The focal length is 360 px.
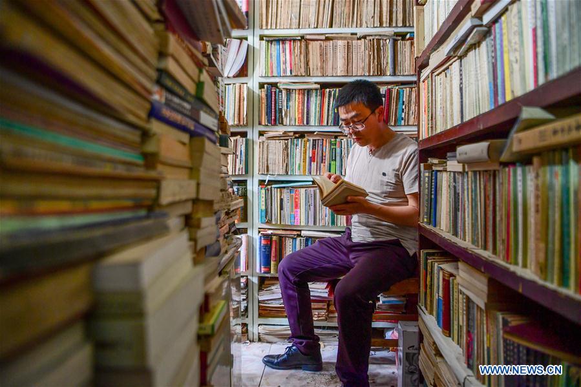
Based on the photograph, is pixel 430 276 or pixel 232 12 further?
pixel 430 276

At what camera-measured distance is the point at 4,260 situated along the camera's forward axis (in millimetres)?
291

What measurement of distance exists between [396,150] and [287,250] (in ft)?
3.00

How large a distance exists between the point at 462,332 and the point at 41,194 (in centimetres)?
117

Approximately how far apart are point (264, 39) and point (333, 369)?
197cm

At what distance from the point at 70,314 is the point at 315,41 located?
2161 mm

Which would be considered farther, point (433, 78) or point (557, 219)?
point (433, 78)

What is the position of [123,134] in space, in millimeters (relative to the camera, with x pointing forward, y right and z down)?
(527, -247, -87)

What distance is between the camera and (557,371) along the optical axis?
29.3 inches

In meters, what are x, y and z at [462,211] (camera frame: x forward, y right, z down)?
(1.12, 0.54, 0.06)

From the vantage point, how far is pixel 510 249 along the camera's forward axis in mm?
836

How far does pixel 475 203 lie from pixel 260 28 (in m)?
1.76

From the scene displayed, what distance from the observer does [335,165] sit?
2.22m

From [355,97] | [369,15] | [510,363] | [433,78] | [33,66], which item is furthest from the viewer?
[369,15]

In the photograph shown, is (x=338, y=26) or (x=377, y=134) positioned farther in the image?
(x=338, y=26)

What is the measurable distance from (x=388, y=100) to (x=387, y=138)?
437 millimetres

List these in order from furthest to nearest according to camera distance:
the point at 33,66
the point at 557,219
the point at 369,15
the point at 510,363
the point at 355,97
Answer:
the point at 369,15 → the point at 355,97 → the point at 510,363 → the point at 557,219 → the point at 33,66

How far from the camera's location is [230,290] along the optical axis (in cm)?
114

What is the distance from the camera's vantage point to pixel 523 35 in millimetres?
794

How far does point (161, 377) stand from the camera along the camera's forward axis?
0.44 m

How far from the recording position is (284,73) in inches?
87.9

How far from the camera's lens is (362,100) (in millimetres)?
1775

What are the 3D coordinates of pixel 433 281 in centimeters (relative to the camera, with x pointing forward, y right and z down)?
(141, 57, 35)
